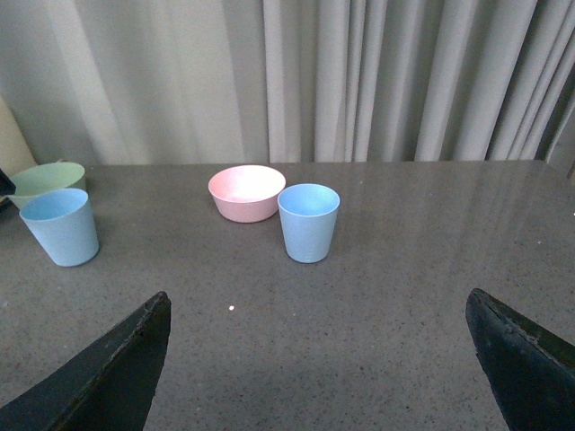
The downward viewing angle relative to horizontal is 33°.
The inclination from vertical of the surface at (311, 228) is 8°.
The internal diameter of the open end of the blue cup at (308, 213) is 7 cm.
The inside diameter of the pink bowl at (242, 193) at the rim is 11 cm.
